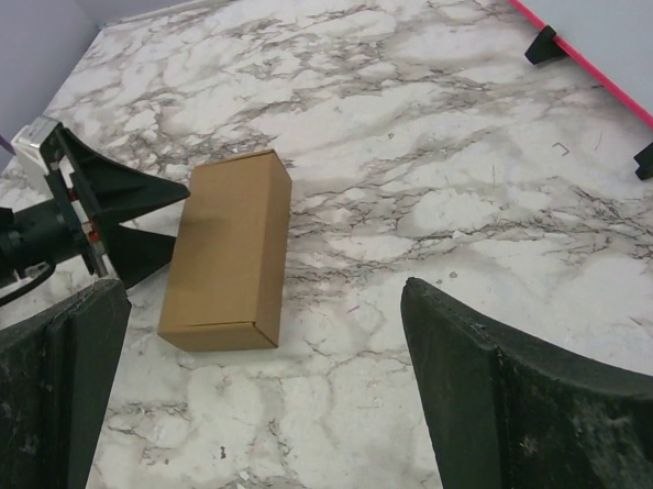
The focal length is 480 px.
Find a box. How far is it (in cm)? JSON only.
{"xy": [222, 307], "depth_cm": 38.9}
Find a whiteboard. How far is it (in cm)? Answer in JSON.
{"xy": [643, 17], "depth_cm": 35.4}
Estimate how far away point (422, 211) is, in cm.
41.8
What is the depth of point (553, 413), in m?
0.066
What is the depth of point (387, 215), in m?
0.430
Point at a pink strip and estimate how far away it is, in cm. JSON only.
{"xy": [572, 52], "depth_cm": 40.9}
